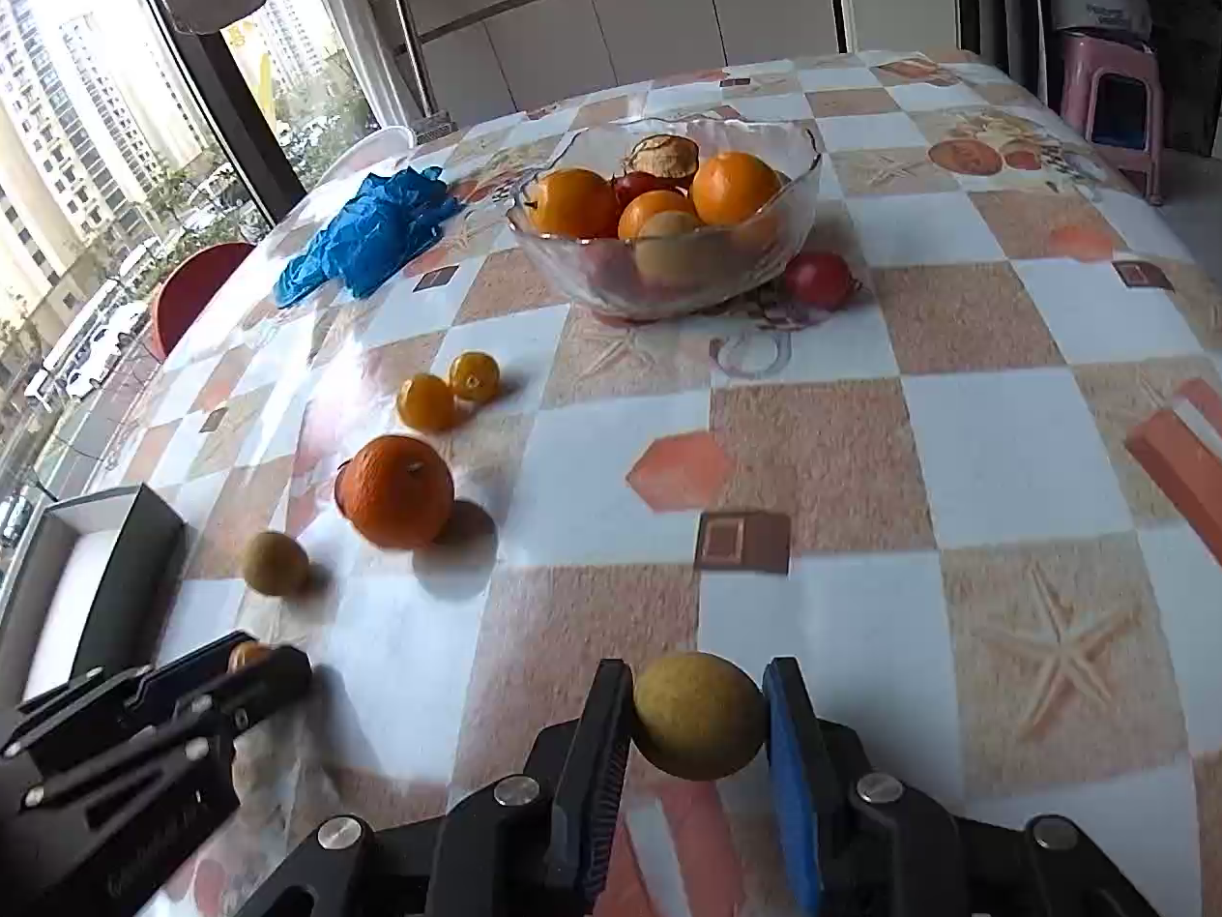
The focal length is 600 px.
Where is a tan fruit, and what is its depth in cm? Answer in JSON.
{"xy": [698, 715], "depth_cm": 10.2}
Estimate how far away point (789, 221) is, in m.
0.186
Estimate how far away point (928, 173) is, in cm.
25.1
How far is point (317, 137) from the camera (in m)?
1.061
